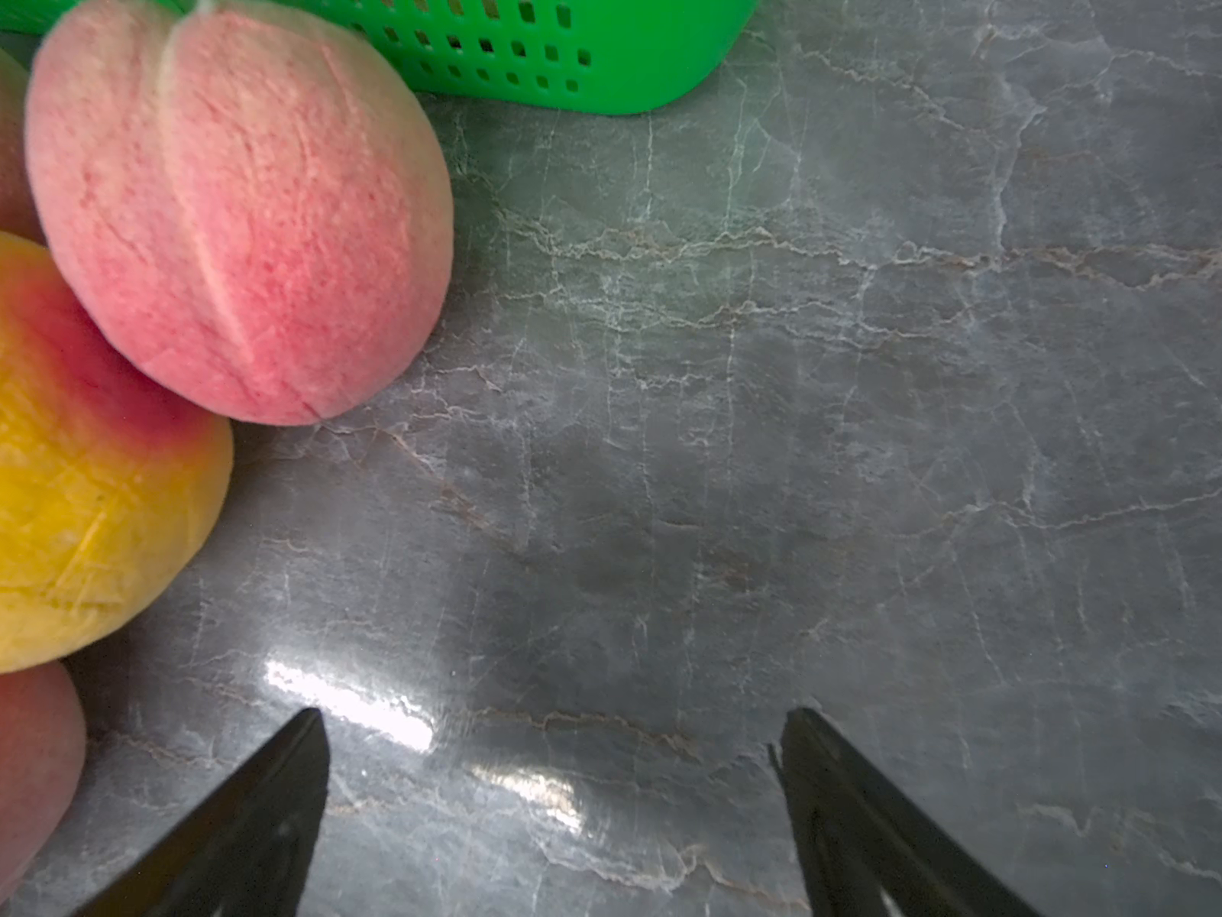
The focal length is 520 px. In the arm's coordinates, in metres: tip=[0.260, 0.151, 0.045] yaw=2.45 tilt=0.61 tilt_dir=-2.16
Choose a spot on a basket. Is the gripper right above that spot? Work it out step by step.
Basket: pixel (586, 55)
Going straight down, the gripper lands at: (559, 680)
Error right in the image ≈ 0.007 m
Error up in the image ≈ 0.134 m
Image right, in the arm's axes = (cos(yaw), sin(yaw)) = (cos(2.45), sin(2.45)) = (-0.770, 0.638)
Image up, in the arm's axes = (-sin(yaw), cos(yaw)) = (-0.638, -0.770)
Move = error right * image right + error up * image up = 0.007 * (-0.770, 0.638) + 0.134 * (-0.638, -0.770) = (-0.091, -0.099) m
New position = tip + move = (0.260, 0.151) + (-0.091, -0.099) = (0.169, 0.052) m
Distance to move = sqrt((-0.091)^2 + (-0.099)^2) = 0.134 m
Lined up (within 0.02 m)? 0.134 >= 0.02, so no
